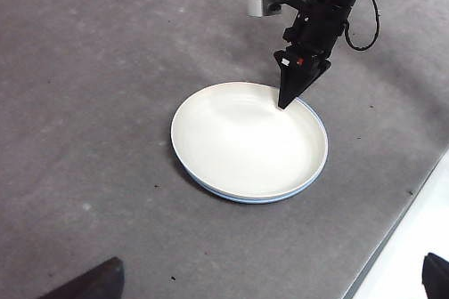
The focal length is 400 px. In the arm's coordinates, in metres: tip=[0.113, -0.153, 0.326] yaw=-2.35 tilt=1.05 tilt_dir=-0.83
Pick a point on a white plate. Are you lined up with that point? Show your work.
White plate: pixel (245, 139)
Going straight down, the gripper lands: below the picture
Gap right in the picture ≈ -0.016 m
Gap up in the picture ≈ 0.327 m
Picture right, in the arm's axes = (cos(yaw), sin(yaw)) = (cos(-2.35), sin(-2.35)) = (-0.703, -0.711)
Picture up, in the arm's axes = (-sin(yaw), cos(yaw)) = (0.711, -0.703)
Move = gap right × picture right + gap up × picture up = -0.016 × (-0.703, -0.711) + 0.327 × (0.711, -0.703) = (0.244, -0.219) m
Target = tip + move = (0.113, -0.153) + (0.244, -0.219) = (0.357, -0.372) m
Length of the move = √(0.244² + (-0.219)²) = 0.328 m
Lined up (within 0.02 m)? 0.328 ≥ 0.02, so no
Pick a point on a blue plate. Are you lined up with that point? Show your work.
Blue plate: pixel (251, 198)
Going straight down, the gripper lands: below the picture
Gap right in the picture ≈ -0.005 m
Gap up in the picture ≈ 0.230 m
Picture right, in the arm's axes = (cos(yaw), sin(yaw)) = (cos(-2.35), sin(-2.35)) = (-0.703, -0.711)
Picture up, in the arm's axes = (-sin(yaw), cos(yaw)) = (0.711, -0.703)
Move = gap right × picture right + gap up × picture up = -0.005 × (-0.703, -0.711) + 0.230 × (0.711, -0.703) = (0.167, -0.158) m
Target = tip + move = (0.113, -0.153) + (0.167, -0.158) = (0.280, -0.311) m
Length of the move = √(0.167² + (-0.158)²) = 0.230 m
Lined up (within 0.02 m)? 0.230 ≥ 0.02, so no
